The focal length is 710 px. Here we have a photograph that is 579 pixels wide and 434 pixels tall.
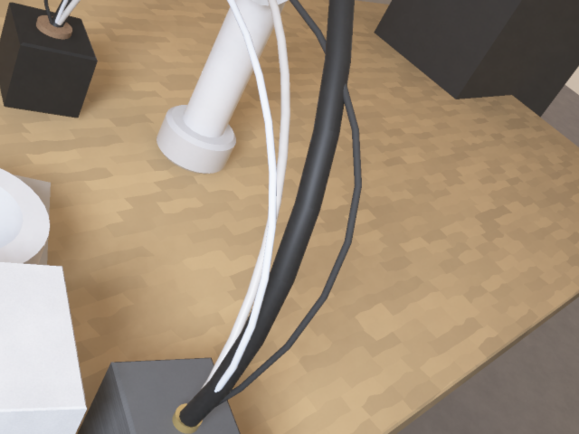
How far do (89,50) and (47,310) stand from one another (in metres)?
0.340

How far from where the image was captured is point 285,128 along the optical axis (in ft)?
1.277

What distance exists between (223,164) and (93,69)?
144 millimetres

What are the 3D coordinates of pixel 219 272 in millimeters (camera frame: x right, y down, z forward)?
(-57, 45, 579)

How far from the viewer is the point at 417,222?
2.607ft

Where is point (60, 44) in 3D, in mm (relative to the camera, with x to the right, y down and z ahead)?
(-195, -146, 612)

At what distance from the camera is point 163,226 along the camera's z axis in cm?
59.3

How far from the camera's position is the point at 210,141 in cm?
66.0

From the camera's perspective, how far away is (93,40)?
785mm

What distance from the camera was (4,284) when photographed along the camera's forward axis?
35.3 cm

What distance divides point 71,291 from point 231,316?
4.69 inches

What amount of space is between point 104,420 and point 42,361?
68mm

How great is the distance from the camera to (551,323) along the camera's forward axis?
79.81 inches

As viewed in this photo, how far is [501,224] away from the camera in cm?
89.0

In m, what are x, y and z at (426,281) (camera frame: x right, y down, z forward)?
(0.137, 0.065, 0.708)

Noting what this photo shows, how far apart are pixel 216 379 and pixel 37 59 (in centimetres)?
38.2

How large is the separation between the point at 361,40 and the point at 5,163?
30.24 inches

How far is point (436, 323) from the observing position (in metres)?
0.660
